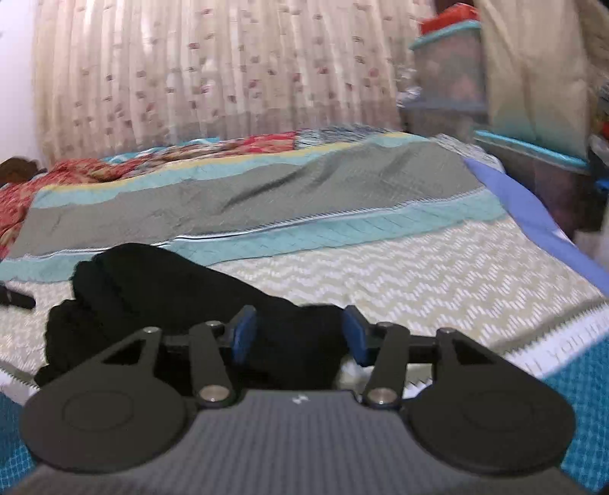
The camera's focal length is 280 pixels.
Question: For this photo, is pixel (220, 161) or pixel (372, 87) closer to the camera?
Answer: Pixel (220, 161) is the nearer one.

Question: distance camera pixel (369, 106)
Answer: Maybe 108.6 cm.

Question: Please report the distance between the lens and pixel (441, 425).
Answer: Roughly 4.4 cm from the viewpoint.

